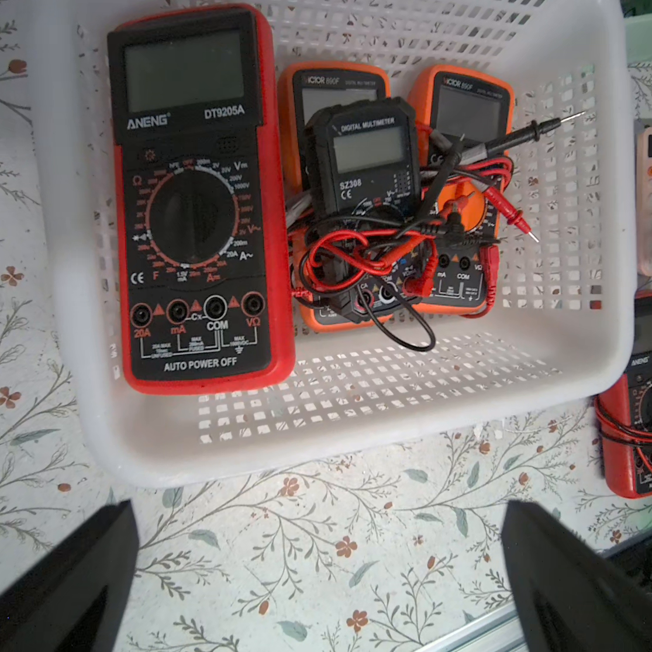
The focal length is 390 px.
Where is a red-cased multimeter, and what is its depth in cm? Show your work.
Location: (199, 185)
Edge pixels: (191, 9), (211, 392)
Apparent size = sqrt((211 - 191)**2 + (392 - 9)**2) = 384 px
Actual size ~ 18.3 cm
Depth = focal length * actual size / apparent size = 390 * 18.3 / 384 = 18.6 cm
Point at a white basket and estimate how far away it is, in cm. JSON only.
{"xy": [519, 17], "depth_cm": 27.3}
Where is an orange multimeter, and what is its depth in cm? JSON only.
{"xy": [461, 100], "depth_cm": 29.9}
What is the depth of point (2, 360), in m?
0.260
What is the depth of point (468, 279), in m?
0.311
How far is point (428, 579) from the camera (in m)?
0.355
